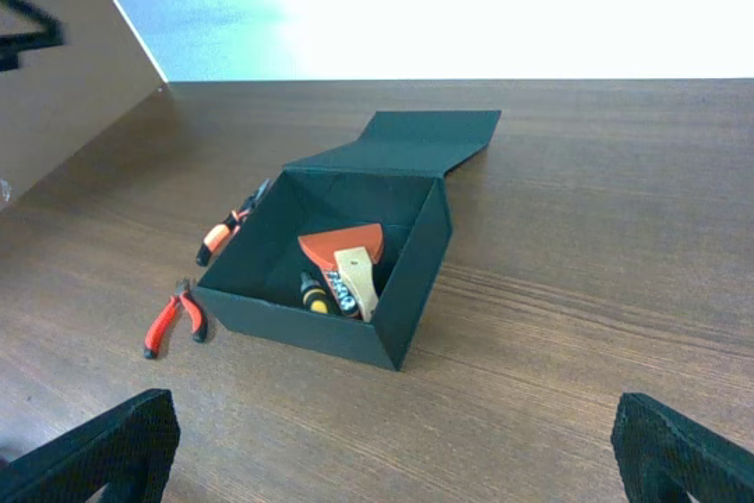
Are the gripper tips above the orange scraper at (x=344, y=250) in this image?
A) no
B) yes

A) no

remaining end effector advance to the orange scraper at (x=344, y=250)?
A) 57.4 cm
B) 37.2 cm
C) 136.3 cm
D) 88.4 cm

B) 37.2 cm

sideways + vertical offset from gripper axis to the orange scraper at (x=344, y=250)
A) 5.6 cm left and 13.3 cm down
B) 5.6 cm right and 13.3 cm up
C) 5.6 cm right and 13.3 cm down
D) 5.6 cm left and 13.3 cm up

A) 5.6 cm left and 13.3 cm down

